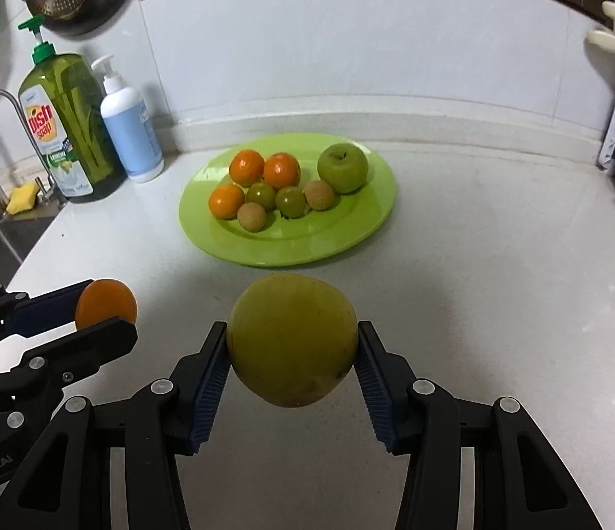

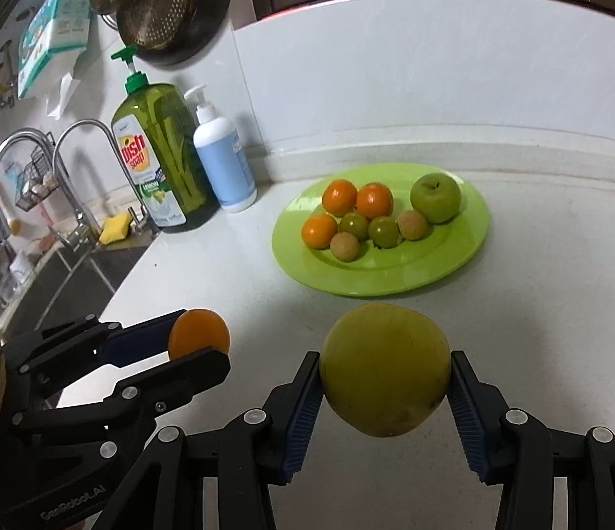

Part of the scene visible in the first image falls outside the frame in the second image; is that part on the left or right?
right
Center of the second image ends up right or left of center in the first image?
left
